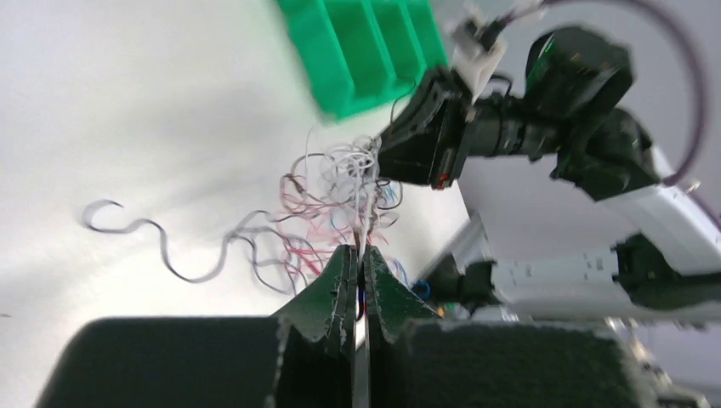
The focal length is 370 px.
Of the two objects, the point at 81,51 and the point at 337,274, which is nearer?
the point at 337,274

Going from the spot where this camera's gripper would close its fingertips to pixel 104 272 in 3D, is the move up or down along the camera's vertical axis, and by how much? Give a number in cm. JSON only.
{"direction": "down", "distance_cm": 4.5}

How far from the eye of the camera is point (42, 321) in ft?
0.999

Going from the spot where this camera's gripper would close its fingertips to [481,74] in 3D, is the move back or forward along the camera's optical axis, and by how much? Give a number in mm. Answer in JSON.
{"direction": "forward", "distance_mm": 154}

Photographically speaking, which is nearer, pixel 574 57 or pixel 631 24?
pixel 574 57

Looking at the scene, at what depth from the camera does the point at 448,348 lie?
3.0cm

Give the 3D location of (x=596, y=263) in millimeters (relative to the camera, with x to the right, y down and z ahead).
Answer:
(329, 84, 522)

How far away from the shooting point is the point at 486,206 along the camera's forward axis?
3.264ft

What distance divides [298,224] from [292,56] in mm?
270

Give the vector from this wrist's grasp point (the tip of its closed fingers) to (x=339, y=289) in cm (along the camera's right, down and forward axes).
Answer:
(-0.6, 0.3, -5.6)

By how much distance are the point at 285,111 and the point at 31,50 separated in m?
0.285

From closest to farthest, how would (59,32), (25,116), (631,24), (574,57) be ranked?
1. (574,57)
2. (25,116)
3. (59,32)
4. (631,24)

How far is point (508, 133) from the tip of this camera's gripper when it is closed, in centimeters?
24.9

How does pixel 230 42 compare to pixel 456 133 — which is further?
pixel 230 42

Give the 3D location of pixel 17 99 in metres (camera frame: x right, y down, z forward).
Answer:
(-0.311, -0.094, 0.318)

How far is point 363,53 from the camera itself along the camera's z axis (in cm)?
63.7

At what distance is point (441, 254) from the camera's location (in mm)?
822

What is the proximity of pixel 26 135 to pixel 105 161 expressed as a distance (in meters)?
0.061

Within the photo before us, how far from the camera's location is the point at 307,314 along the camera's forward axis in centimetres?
7.7

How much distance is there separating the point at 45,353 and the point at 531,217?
943 millimetres

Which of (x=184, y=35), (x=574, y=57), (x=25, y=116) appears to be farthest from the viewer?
(x=184, y=35)

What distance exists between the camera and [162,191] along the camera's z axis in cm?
39.7

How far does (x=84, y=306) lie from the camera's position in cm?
32.8

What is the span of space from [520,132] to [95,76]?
429 mm

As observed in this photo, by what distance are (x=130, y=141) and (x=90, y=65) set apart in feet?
0.273

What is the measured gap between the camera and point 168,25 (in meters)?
0.435

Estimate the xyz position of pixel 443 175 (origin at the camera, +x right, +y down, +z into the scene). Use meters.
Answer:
(0.074, -0.030, 0.358)
